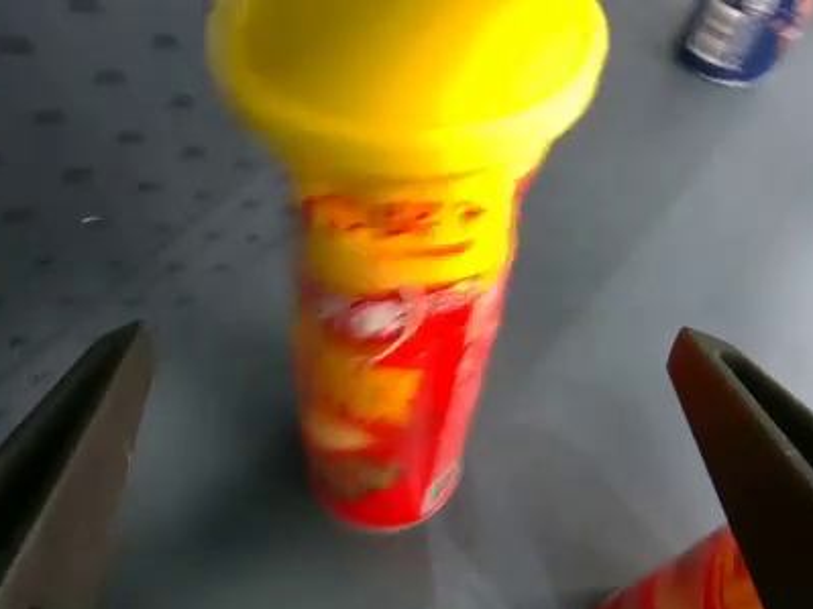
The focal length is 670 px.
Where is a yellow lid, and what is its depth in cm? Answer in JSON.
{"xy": [392, 88], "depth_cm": 10.7}
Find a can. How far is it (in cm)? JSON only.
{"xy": [740, 37], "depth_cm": 39.8}
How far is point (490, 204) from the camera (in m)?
0.128
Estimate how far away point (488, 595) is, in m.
0.261
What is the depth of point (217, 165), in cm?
29.8
